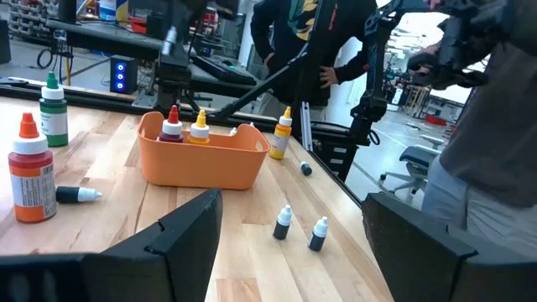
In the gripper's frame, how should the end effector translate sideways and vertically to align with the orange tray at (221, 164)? Left: 91 mm, down: 110 mm
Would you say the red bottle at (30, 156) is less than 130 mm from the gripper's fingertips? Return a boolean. False
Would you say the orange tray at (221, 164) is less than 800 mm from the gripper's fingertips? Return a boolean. True
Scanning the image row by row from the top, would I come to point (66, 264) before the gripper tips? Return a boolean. False
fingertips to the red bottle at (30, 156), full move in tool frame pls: Left: 264 mm, down: 44 mm, forward: 168 mm
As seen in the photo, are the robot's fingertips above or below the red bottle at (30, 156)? Below
